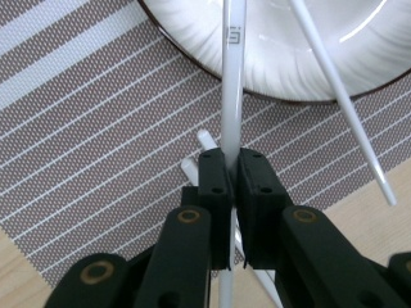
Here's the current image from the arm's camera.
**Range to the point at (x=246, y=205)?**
about 0.083 m

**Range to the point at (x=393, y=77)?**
about 0.133 m

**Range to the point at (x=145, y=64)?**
about 0.153 m

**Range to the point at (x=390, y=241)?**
about 0.185 m

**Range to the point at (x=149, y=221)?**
about 0.167 m

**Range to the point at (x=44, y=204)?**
about 0.160 m

